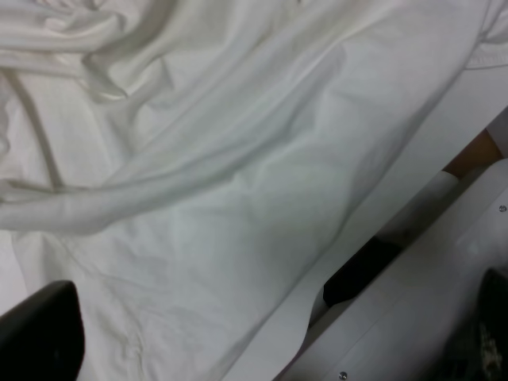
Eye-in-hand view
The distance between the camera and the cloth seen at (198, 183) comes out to 32.2 centimetres.
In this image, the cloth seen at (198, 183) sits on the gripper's left.
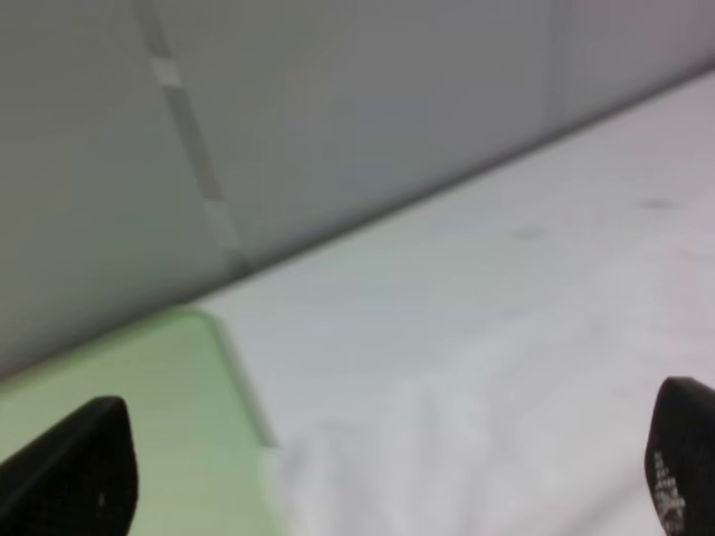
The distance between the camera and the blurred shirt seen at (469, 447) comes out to 44.6 centimetres.
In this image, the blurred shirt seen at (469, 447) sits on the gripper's right.
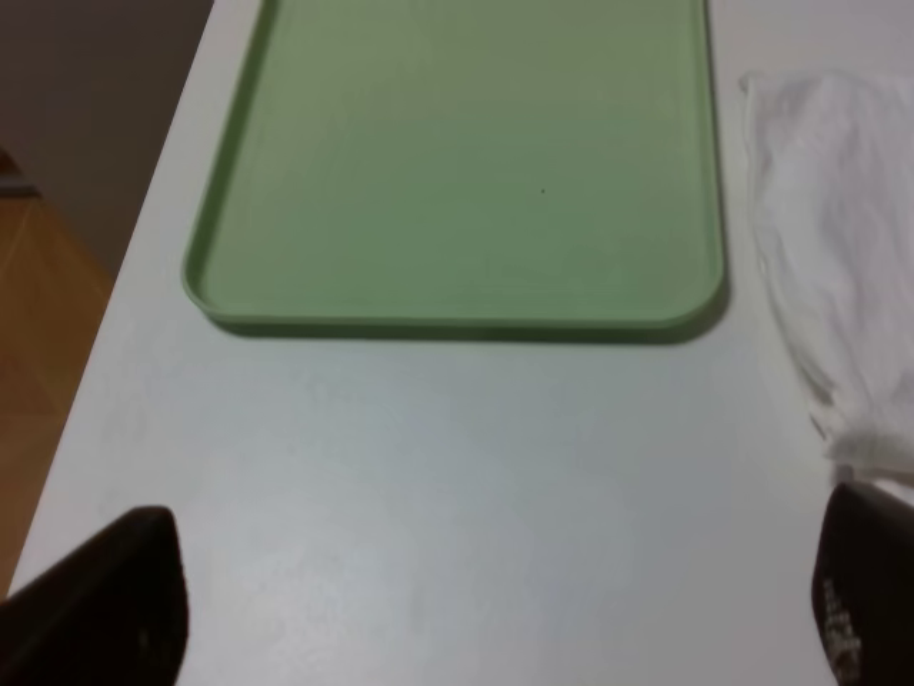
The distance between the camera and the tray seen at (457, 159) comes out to 44.5 centimetres.
